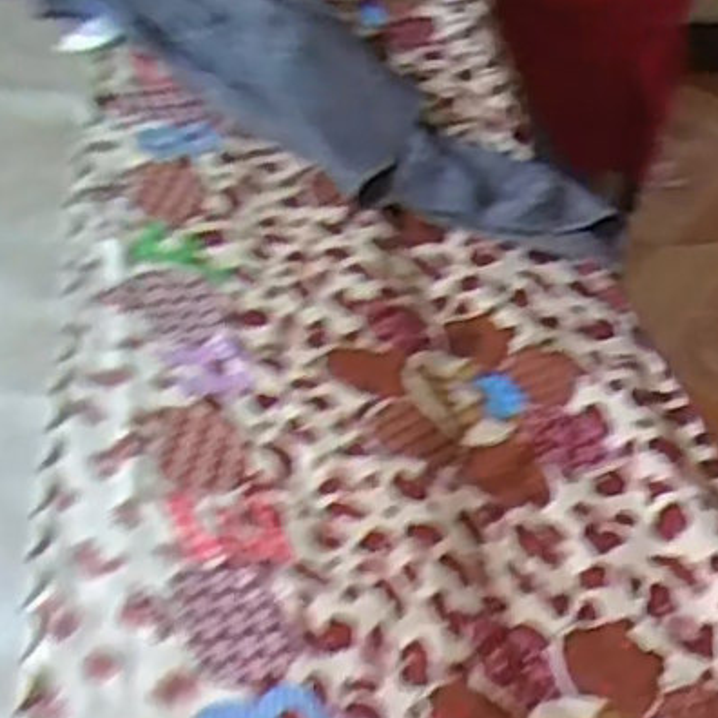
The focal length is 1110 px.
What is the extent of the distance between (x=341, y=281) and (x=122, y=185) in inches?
8.17

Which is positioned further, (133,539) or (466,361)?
(466,361)

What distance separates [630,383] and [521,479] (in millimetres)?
121

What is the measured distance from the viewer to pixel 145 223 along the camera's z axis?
0.902 metres

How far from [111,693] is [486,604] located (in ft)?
0.749

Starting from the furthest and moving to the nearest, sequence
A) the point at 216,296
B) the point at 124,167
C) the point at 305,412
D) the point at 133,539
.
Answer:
the point at 124,167 → the point at 216,296 → the point at 305,412 → the point at 133,539

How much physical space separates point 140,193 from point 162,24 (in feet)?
0.820

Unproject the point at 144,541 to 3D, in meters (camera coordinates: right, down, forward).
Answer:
(-0.133, 0.113, 0.685)

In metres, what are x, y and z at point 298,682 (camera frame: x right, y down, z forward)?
(-0.034, 0.183, 0.620)

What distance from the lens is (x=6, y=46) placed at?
1.089 meters

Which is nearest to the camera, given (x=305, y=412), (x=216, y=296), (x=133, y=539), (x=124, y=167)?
(x=133, y=539)

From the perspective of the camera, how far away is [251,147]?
3.269ft

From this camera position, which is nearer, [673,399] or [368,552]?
[368,552]

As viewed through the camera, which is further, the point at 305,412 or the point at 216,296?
the point at 216,296

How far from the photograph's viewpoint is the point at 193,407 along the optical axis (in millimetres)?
768

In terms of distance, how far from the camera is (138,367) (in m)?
0.797

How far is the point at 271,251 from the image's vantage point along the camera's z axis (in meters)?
0.896

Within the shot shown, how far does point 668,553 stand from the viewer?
72.0cm

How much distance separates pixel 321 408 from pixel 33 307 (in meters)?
0.234

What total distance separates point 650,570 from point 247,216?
17.12 inches

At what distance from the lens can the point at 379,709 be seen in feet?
2.000

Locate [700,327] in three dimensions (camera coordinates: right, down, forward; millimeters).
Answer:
(556, -51, 1799)

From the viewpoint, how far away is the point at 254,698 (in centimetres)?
61.1
